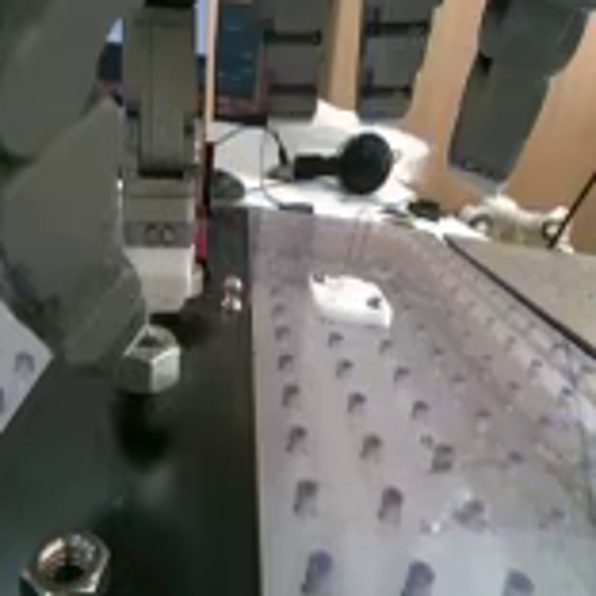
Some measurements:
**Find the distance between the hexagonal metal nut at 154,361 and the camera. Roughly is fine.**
~14 cm

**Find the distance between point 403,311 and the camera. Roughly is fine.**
~29 cm

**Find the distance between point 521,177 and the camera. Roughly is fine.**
~285 cm

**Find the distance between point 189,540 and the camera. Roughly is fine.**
~11 cm

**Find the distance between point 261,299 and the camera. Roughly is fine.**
~27 cm

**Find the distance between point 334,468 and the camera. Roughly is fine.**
~16 cm

